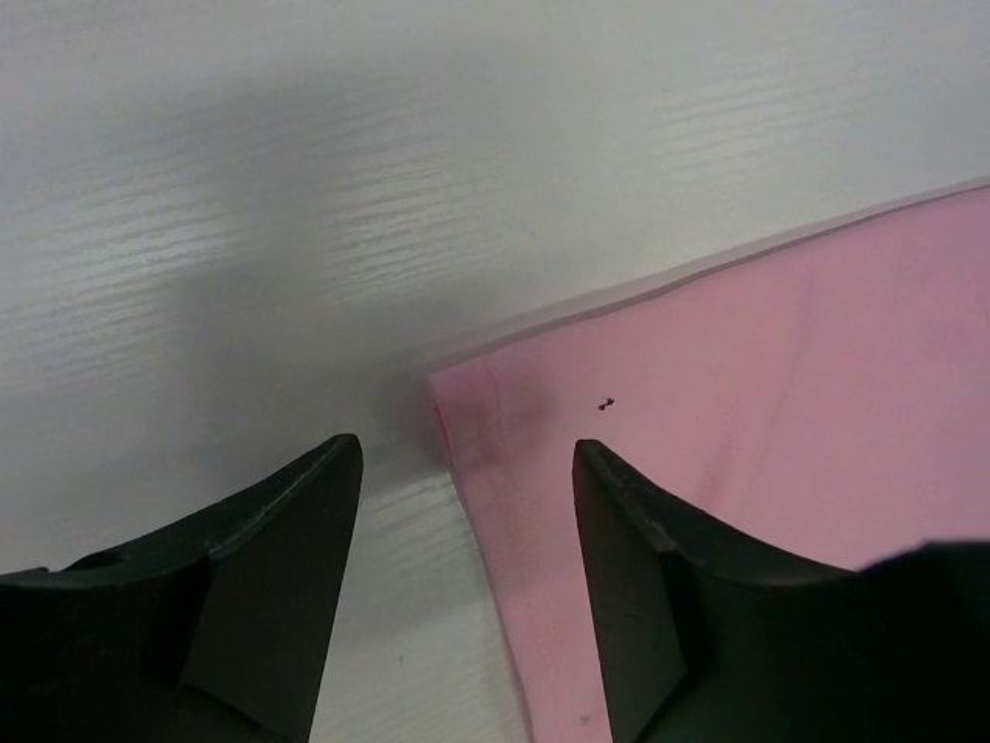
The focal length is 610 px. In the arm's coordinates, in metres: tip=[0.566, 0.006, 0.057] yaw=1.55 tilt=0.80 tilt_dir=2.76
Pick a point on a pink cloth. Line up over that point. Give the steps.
Pink cloth: at (802, 390)
Spot straight below the gripper: (441, 430)
Offset right in the picture ≈ 0.128 m
Offset up in the picture ≈ 0.006 m
Picture right, in the arm's axes = (cos(yaw), sin(yaw)) = (cos(1.55), sin(1.55)) = (0.021, 1.000)
Picture up, in the arm's axes = (-sin(yaw), cos(yaw)) = (-1.000, 0.021)
Move = offset right × picture right + offset up × picture up = 0.128 × (0.021, 1.000) + 0.006 × (-1.000, 0.021) = (-0.003, 0.128) m
New position = tip + move = (0.566, 0.006) + (-0.003, 0.128) = (0.563, 0.134) m
Length of the move = √((-0.003)² + 0.128²) = 0.128 m
Lined up before the move (within 0.02 m)? 0.128 ≥ 0.02, so no
